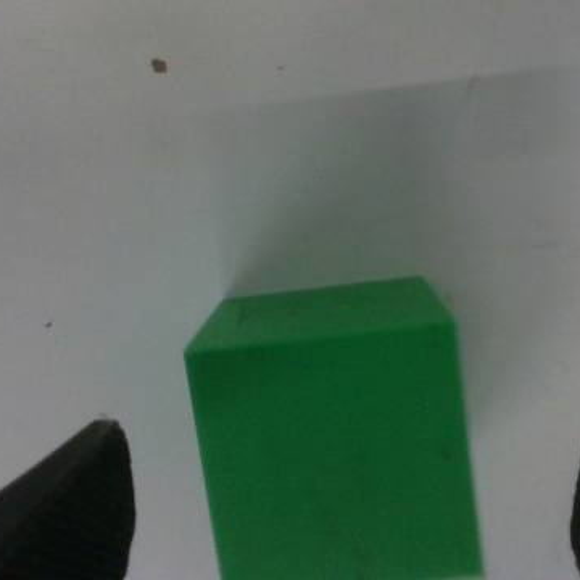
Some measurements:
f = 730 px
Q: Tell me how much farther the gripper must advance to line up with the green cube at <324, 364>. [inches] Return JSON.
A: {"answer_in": 0.6}
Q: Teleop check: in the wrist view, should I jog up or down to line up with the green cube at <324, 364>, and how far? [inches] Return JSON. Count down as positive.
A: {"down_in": -0.5}
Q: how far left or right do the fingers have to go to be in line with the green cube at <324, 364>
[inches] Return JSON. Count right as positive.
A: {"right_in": -0.2}
